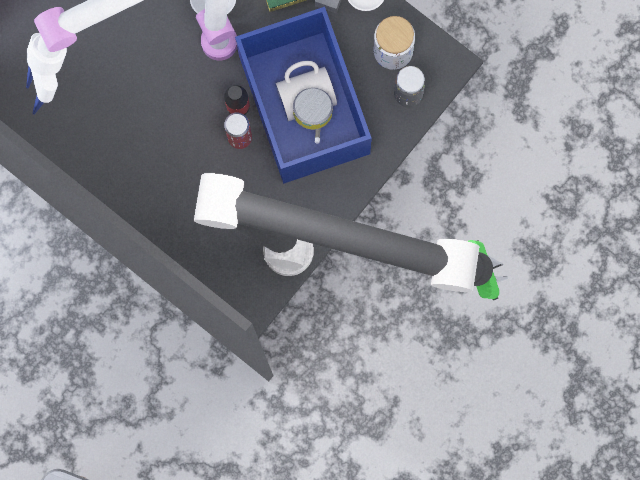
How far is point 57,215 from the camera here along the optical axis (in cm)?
506.2

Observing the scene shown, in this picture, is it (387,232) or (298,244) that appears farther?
(298,244)

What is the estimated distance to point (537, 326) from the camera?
16.412 feet

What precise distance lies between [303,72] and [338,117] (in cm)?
12.7

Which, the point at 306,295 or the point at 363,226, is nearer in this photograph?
the point at 363,226

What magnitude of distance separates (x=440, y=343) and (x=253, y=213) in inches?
56.66

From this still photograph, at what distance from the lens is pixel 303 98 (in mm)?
4106

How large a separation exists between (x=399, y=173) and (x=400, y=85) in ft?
3.211

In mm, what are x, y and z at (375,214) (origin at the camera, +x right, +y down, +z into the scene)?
(145, -66, 5053)

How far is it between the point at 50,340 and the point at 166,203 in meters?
0.945

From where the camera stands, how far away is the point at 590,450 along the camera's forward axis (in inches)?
194.96

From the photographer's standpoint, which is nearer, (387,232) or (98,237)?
(387,232)

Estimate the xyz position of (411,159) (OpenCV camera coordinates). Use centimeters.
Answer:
(23.9, -21.1, 507.4)

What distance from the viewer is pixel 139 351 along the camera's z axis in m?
5.004

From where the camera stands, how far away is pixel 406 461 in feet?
16.250

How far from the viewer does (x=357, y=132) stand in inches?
166.29

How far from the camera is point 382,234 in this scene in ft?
12.230
